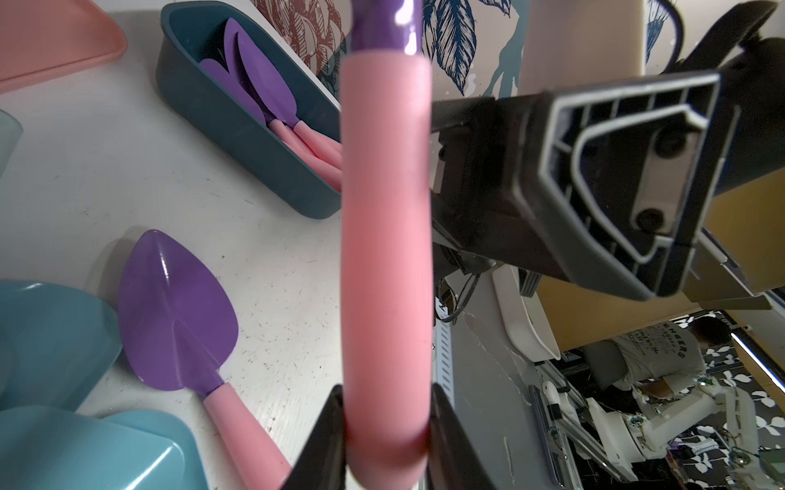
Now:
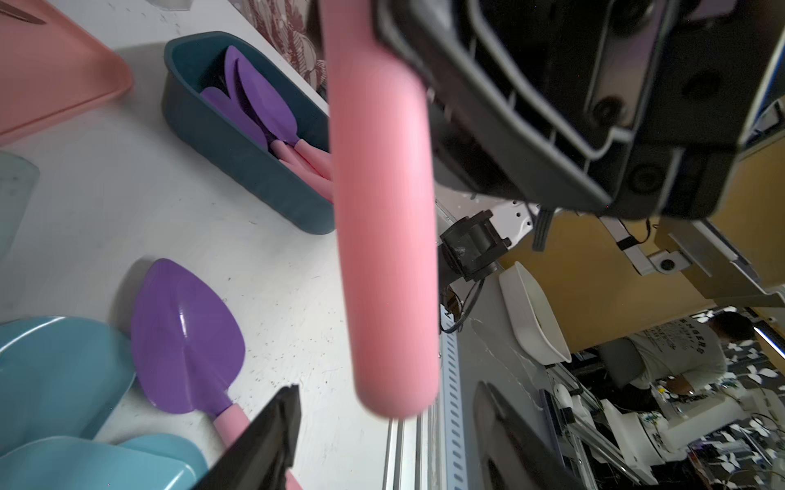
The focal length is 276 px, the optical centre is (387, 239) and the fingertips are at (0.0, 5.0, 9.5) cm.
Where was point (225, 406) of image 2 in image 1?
[216, 385]
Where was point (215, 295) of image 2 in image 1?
[209, 272]
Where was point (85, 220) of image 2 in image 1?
[70, 184]
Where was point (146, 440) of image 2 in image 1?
[132, 415]
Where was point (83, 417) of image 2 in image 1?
[65, 388]
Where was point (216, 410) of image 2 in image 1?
[207, 389]
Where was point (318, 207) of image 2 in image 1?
[317, 190]
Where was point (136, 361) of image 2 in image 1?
[123, 334]
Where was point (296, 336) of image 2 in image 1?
[290, 319]
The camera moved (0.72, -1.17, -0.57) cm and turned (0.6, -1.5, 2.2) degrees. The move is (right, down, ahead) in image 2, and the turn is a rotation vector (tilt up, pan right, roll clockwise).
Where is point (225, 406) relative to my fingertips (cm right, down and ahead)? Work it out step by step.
Match in image 1: (216, 385)
Lens distortion: small, but non-square pixels can throw off triangulation
Depth ≈ 19.3 cm
Right of the camera ≈ -11.4 cm
Down from the camera ≈ 11.0 cm
Offset = (right, down, depth) - fingertips = (-11.4, 11.0, 19.3) - (0.0, 5.0, 9.5) = (-11.4, 6.0, 9.8) cm
If I closed now, would that point be between the fingertips? no
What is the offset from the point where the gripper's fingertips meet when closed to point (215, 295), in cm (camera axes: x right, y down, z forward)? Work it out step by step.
Match in image 1: (209, 272)
Lens distortion: small, but non-square pixels can throw off triangulation
Depth ≈ 22.8 cm
Right of the camera ≈ -14.2 cm
Down from the camera ≈ 4.4 cm
Offset = (right, down, depth) - fingertips = (-14.2, 4.4, 22.8) - (0.0, 5.0, 9.5) = (-14.2, -0.6, 13.3) cm
If I closed now, would that point be between the fingertips? no
